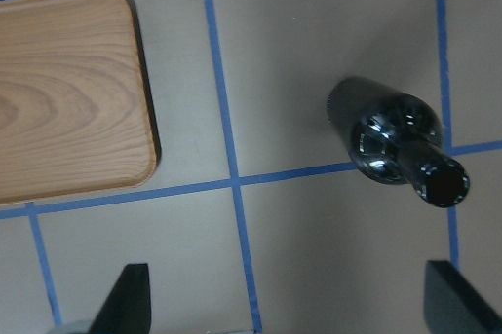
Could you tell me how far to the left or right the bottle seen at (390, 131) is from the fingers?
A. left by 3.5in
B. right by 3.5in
B.

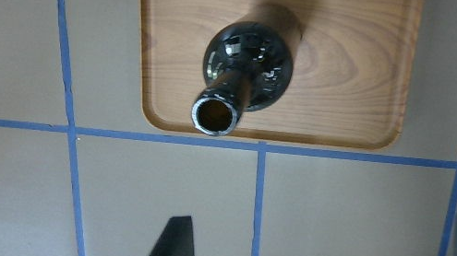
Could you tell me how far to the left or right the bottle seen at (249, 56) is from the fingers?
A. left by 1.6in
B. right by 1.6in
A.

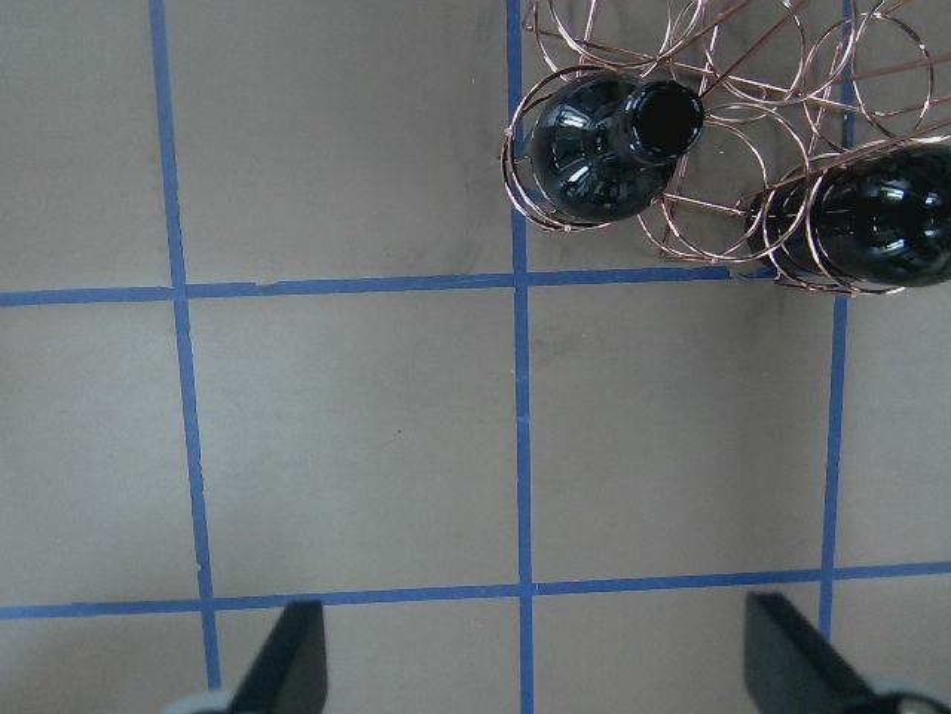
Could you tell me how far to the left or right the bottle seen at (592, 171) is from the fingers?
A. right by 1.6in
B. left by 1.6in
A.

